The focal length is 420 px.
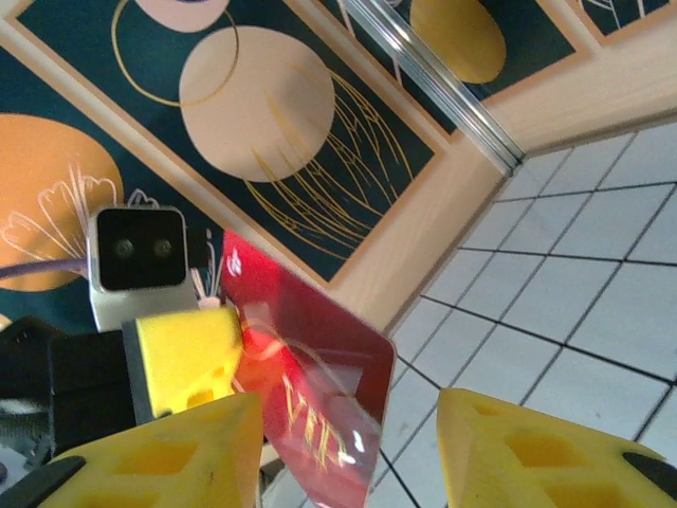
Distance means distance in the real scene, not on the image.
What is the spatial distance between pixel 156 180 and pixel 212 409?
65.2 cm

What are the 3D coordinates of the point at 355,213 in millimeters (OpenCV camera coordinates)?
(31, -79, 738)

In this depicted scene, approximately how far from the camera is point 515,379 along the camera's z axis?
1.312ft

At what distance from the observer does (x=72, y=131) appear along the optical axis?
24.62 inches

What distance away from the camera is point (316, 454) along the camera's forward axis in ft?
0.352

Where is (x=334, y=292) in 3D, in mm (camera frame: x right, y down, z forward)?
(-6, 60, 737)

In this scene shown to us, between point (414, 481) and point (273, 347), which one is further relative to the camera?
point (414, 481)

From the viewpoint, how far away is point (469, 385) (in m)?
0.446

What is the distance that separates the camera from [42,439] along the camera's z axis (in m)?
0.225

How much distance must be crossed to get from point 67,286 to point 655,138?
789mm

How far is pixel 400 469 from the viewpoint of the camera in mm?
441

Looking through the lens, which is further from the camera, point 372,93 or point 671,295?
point 372,93

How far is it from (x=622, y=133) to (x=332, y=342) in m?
0.601

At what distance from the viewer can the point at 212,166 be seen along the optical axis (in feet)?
2.224

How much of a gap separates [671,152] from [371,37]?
1.623 ft

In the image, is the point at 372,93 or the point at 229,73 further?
the point at 372,93

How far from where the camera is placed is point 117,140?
642 mm

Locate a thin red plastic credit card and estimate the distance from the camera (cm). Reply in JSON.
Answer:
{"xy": [308, 393], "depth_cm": 10.7}
